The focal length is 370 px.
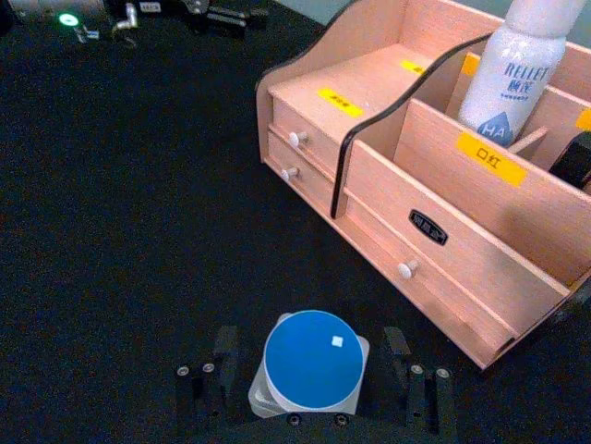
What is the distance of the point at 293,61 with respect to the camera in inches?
12.81

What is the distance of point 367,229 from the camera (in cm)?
30.8

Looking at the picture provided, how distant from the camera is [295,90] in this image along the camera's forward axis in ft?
1.057

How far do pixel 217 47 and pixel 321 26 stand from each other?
196 mm

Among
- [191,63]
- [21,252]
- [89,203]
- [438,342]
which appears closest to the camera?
[438,342]

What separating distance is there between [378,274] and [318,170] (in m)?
0.101

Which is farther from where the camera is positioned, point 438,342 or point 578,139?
point 438,342

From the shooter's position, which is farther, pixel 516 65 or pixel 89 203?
pixel 89 203

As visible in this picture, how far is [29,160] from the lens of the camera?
1.236ft

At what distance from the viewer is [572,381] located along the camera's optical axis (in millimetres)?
241

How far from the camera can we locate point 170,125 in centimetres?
42.4

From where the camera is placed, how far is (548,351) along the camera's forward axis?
10.02 inches

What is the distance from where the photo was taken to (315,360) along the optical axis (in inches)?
7.60

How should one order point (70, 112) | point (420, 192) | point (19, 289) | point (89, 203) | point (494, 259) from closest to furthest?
point (494, 259), point (420, 192), point (19, 289), point (89, 203), point (70, 112)

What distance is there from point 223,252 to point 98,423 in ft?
0.471

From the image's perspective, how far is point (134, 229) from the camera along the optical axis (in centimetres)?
31.9

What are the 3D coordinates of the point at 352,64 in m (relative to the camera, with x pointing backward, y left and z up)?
(-0.357, -0.058, 0.155)

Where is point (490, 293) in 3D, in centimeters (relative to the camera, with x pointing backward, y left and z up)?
(-22.0, -12.0, -4.4)

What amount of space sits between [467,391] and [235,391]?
0.151 m

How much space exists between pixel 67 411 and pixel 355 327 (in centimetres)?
19.3

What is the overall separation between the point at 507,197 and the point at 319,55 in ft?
0.678

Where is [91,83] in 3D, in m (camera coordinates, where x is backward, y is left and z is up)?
(-0.482, 0.269, 0.185)

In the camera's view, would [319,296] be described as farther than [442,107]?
No
